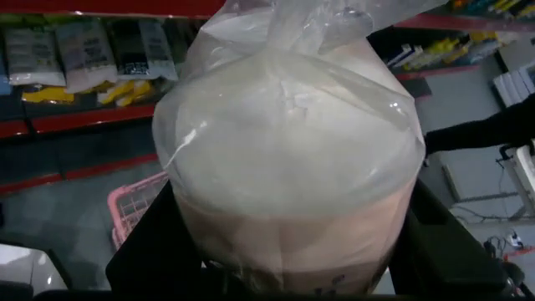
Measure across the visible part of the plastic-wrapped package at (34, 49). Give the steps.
True size ≈ 13.0 cm
Opposite edges: (34, 28), (35, 83)
Size in pixels = √((35 - 34)² + (83 - 28)²) = 55 px
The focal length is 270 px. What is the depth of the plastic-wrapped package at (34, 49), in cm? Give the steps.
Distance = focal length × true size / size in pixels = 270 × 13.0 / 55 = 63.8 cm
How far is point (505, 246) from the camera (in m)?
2.202
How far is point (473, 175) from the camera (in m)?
2.217
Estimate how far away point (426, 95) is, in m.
1.837
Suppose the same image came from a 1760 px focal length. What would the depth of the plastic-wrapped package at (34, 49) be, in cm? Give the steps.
Distance = focal length × true size / size in pixels = 1760 × 13.0 / 55 = 416.0 cm
